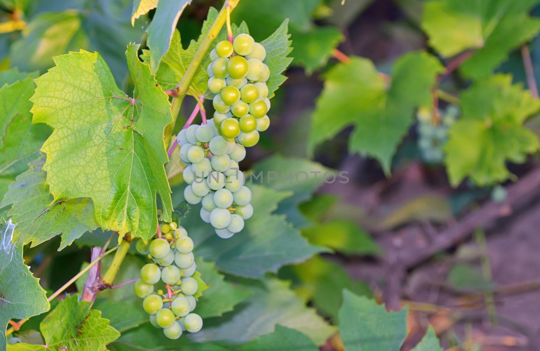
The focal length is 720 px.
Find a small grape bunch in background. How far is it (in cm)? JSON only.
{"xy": [173, 280], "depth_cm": 53.8}
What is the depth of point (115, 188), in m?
0.52
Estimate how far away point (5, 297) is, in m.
0.53
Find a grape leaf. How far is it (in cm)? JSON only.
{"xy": [106, 140], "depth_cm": 52.5}
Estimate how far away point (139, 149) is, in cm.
52.6
